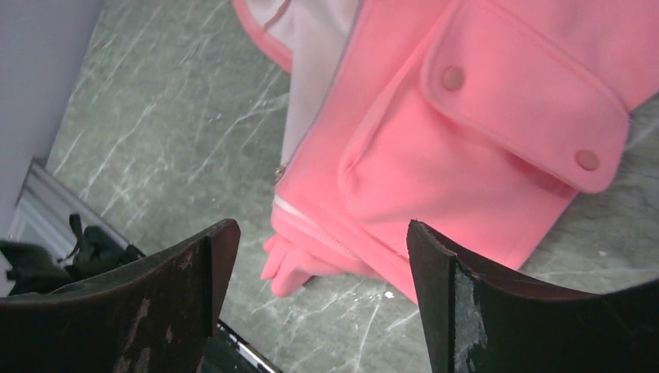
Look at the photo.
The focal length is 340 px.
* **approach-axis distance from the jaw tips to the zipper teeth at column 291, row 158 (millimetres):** 134
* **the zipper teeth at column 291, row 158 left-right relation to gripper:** left
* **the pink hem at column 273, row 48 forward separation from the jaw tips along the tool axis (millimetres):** 282
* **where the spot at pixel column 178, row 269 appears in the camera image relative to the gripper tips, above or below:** below
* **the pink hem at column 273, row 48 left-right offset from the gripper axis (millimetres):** left: 66
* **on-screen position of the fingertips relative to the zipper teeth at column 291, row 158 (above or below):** below
